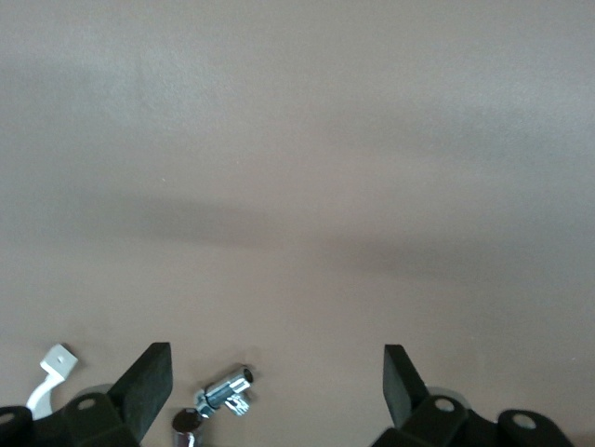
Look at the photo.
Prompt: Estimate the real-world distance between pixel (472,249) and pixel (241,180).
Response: 19.9 cm

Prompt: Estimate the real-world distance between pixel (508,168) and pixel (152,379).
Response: 27.9 cm

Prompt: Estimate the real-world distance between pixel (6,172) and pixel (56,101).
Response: 7.7 cm

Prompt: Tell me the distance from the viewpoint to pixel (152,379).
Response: 13.1 cm

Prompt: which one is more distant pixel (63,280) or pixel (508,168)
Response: pixel (63,280)

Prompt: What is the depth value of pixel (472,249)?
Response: 29.9 cm

